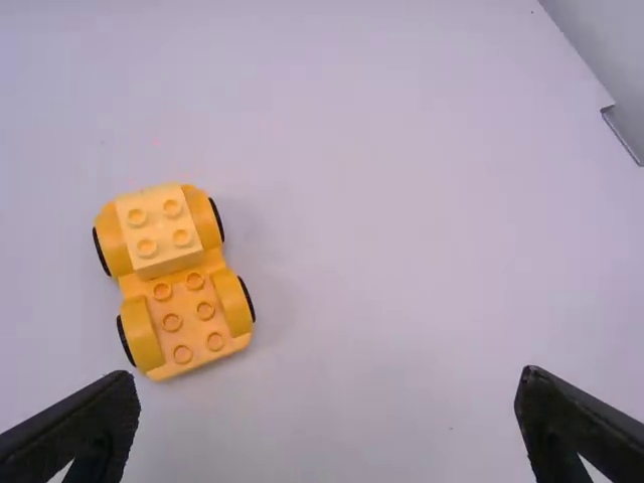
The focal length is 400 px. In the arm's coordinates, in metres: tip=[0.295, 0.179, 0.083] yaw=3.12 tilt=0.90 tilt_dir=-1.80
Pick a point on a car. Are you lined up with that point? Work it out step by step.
Car: at (190, 323)
Where the gripper would land, going straight down: (269, 407)
Error right in the picture ≈ -0.042 m
Error up in the picture ≈ 0.036 m
Picture right, in the arm's axes = (cos(yaw), sin(yaw)) = (cos(3.12), sin(3.12)) = (-1.000, 0.022)
Picture up, in the arm's axes = (-sin(yaw), cos(yaw)) = (-0.022, -1.000)
Move = error right × picture right + error up × picture up = -0.042 × (-1.000, 0.022) + 0.036 × (-0.022, -1.000) = (0.041, -0.037) m
Goal = tip + move = (0.295, 0.179) + (0.041, -0.037) = (0.336, 0.142) m
Length of the move = √(0.041² + (-0.037)²) = 0.055 m
Lined up (within 0.02 m)? 0.055 ≥ 0.02, so no
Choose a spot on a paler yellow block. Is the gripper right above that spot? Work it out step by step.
Paler yellow block: at (159, 230)
Where the gripper would land, going straight down: (269, 407)
Error right in the picture ≈ -0.060 m
Error up in the picture ≈ 0.075 m
Picture right, in the arm's axes = (cos(yaw), sin(yaw)) = (cos(3.12), sin(3.12)) = (-1.000, 0.022)
Picture up, in the arm's axes = (-sin(yaw), cos(yaw)) = (-0.022, -1.000)
Move = error right × picture right + error up × picture up = -0.060 × (-1.000, 0.022) + 0.075 × (-0.022, -1.000) = (0.058, -0.076) m
Goal = tip + move = (0.295, 0.179) + (0.058, -0.076) = (0.353, 0.103) m
Length of the move = √(0.058² + (-0.076)²) = 0.096 m
Lined up (within 0.02 m)? 0.096 ≥ 0.02, so no
